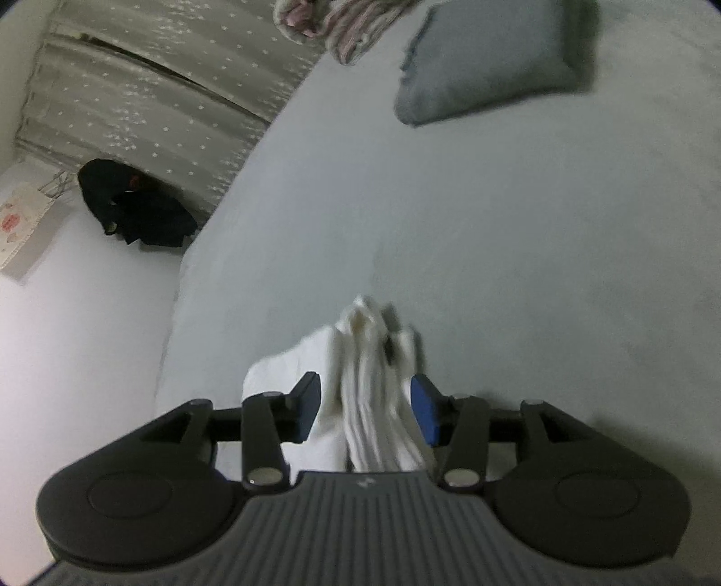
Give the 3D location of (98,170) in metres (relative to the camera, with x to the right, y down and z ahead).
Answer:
(-1.976, -0.962, 1.771)

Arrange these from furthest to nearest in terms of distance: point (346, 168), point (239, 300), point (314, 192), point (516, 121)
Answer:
point (239, 300), point (314, 192), point (346, 168), point (516, 121)

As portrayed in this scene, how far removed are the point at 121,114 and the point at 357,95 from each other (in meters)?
2.297

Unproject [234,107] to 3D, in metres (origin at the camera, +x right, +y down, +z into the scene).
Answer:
(-0.896, -1.325, 1.918)

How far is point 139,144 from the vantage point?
1872mm

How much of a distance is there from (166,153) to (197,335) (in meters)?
1.953

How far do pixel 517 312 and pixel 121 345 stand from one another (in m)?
2.279

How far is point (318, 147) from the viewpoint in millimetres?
571

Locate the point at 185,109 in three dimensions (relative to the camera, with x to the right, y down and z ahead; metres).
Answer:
(-1.249, -1.323, 1.822)

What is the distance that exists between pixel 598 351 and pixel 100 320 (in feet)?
7.930

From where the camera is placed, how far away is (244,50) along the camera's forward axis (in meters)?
1.635

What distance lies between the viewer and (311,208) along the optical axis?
0.478 m

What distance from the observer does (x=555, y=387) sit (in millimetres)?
143

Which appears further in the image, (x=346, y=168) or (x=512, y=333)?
(x=346, y=168)

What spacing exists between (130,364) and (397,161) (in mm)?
2111

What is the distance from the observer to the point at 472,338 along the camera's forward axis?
195mm

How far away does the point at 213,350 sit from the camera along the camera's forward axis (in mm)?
645

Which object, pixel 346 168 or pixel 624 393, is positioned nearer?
pixel 624 393

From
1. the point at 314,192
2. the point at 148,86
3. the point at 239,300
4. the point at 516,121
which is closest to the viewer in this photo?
the point at 516,121

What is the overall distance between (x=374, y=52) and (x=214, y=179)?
6.831ft

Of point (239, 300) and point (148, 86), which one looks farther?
point (148, 86)

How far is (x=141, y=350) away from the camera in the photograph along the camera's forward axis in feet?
5.918

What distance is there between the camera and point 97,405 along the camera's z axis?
56.18 inches
